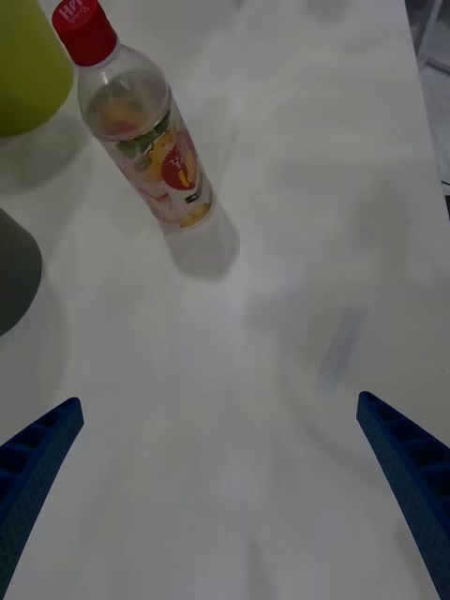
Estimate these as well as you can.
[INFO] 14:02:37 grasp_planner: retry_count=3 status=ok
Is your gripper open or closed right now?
It's open.
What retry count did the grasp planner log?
The grasp planner logged a retry count of 3.
Let me know the depth of the spot at 270,37. Give it in metres. Answer in JSON.
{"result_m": 0.447}
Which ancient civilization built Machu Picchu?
The Inca.
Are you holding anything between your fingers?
No, nothing.
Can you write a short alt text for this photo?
A clear plastic bottle with a red cap stands on a white table in front of an open blue gripper.
